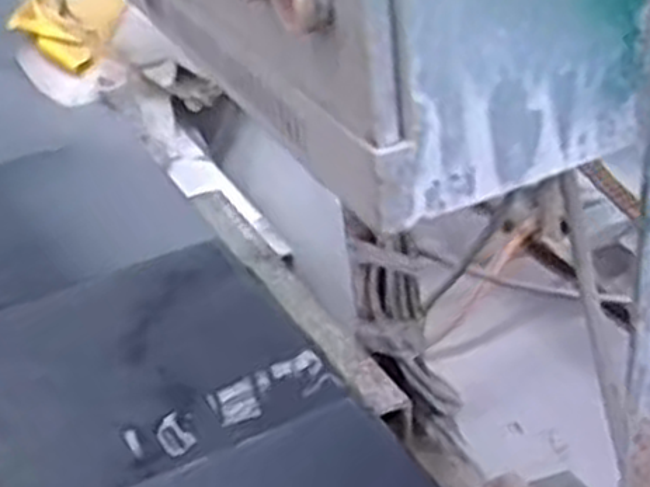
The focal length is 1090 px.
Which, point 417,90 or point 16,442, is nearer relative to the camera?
point 417,90

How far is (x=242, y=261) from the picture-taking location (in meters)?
1.176

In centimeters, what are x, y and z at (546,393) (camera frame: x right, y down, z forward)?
(43.8, 29.7, 210.8)

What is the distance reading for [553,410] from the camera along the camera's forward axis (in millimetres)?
2099

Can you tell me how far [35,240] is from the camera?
4.096 feet

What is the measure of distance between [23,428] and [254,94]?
49.5 centimetres

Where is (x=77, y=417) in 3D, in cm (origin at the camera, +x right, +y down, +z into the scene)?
(-21.5, 15.4, 97.8)

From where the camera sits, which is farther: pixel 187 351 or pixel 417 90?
pixel 187 351

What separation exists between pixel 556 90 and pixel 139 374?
610 mm

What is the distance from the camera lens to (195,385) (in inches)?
38.95

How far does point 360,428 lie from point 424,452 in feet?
0.830

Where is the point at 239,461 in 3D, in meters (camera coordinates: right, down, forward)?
(-0.069, 0.177, 0.890)

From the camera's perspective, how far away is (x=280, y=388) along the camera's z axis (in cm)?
96.3

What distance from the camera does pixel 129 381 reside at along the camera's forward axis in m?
1.011

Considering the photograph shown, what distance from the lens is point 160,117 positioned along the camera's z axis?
1.545 m

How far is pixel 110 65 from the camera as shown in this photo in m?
1.531

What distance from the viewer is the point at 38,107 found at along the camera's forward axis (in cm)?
149.6

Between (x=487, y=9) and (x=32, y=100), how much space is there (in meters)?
1.143

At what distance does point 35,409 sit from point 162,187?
38.3 cm

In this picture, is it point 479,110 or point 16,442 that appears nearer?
point 479,110

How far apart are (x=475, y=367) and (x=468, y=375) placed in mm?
24
